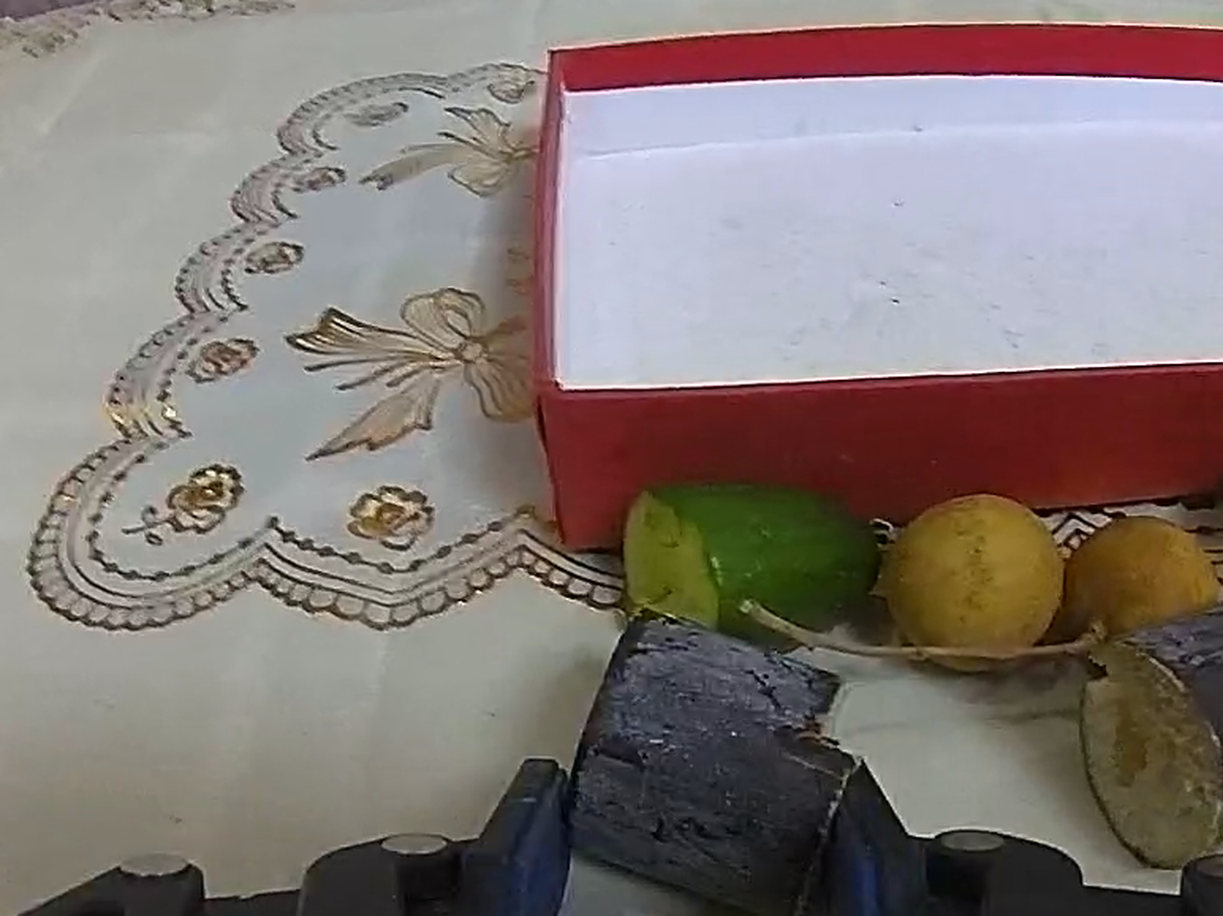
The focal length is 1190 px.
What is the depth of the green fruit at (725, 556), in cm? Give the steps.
True size ≈ 4.1 cm
Edge pixels: (623, 544), (874, 575)
Apparent size = √((874 - 623)² + (575 - 544)²) = 253 px
Depth = focal length · true size / apparent size = 1190 · 4.1 / 253 = 19.3 cm
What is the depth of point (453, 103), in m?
0.392
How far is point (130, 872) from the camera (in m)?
0.091
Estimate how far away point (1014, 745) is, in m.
0.179
